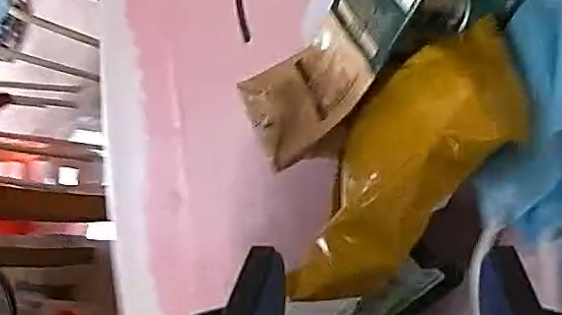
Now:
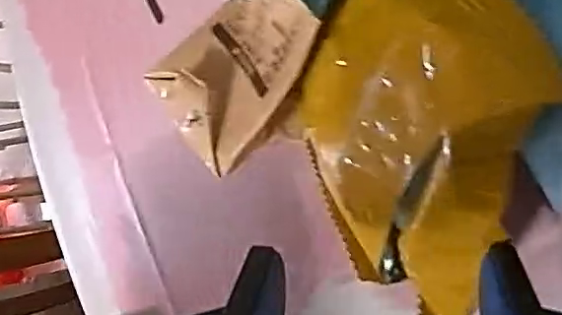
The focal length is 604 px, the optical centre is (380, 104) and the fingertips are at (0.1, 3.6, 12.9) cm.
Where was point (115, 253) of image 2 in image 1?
[158, 223]
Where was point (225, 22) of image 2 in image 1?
[305, 60]
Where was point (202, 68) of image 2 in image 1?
[282, 89]
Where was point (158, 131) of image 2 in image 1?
[224, 129]
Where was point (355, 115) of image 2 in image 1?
[377, 155]
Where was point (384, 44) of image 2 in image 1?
[410, 103]
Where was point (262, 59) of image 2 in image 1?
[327, 94]
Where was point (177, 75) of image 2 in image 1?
[264, 90]
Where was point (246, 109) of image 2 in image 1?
[307, 127]
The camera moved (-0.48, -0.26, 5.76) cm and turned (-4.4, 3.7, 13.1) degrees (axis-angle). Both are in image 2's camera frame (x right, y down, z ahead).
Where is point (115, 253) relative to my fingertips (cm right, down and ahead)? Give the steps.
In image 1: (158, 223)
Lens distortion: too large to triangulate
Depth by eye ≈ 26.3 cm
Right of the camera ≈ -12.6 cm
Down from the camera ≈ 7.1 cm
Offset = (right, down, depth) - fingertips = (-12.6, 7.1, 26.3) - (0.1, 3.6, 12.9) = (-12.7, 3.5, 13.4) cm
Between the fingers? no
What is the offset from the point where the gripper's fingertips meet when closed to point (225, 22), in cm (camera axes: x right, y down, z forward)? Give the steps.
In image 1: (305, 60)
Lens distortion: too large to triangulate
Depth by eye ≈ 15.2 cm
Right of the camera = (x - centre x) × depth / focal length = (225 - 380) × 15.2 / 604 = -3.9 cm
Down from the camera = (y - centre y) × depth / focal length = (22 - 104) × 15.2 / 604 = -2.1 cm
Offset = (right, down, depth) - fingertips = (-3.9, -2.1, 15.2) - (0.1, 3.6, 12.9) = (-4.0, -5.7, 2.3) cm
Between the fingers? no
